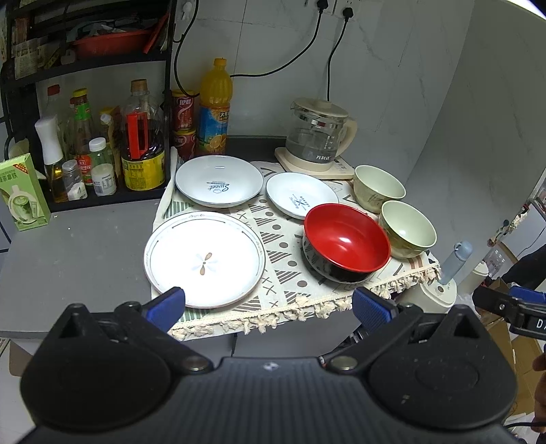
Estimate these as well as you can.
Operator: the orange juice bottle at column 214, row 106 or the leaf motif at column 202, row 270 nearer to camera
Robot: The leaf motif.
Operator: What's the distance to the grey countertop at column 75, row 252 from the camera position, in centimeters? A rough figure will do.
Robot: 38 cm.
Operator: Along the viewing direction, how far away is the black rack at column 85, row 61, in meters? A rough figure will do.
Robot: 0.29 m.
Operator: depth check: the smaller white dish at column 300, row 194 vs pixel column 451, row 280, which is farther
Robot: Pixel column 451, row 280.
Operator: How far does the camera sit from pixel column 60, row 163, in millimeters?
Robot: 395 mm.
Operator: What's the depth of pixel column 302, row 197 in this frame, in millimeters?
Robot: 608 mm.
